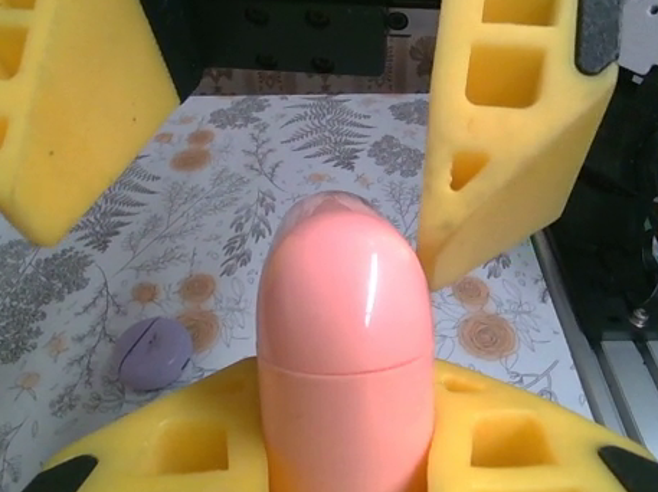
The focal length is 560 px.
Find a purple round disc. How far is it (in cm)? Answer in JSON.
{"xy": [153, 348], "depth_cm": 35.3}
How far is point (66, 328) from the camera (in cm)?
39.3
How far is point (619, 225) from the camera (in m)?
0.40
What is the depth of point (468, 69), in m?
0.08
